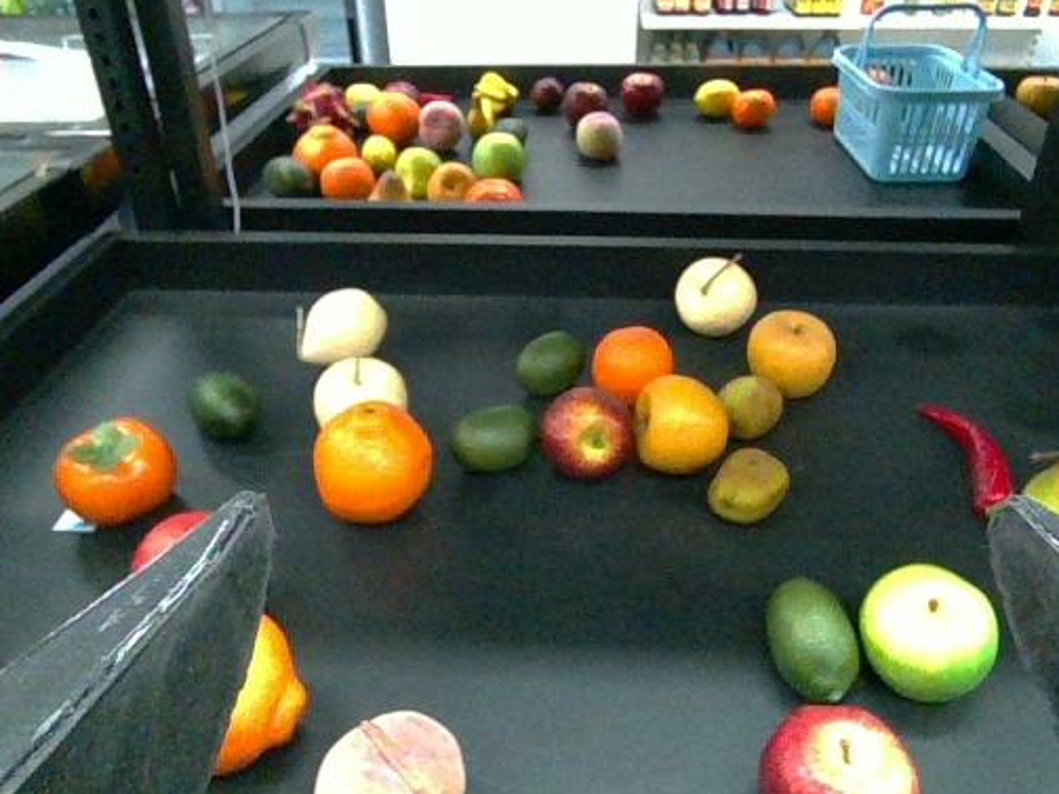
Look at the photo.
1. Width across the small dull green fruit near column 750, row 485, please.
About 5.8 cm
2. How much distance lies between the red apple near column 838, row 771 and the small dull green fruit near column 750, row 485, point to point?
About 26.3 cm
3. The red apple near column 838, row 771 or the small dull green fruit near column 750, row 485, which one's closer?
The red apple
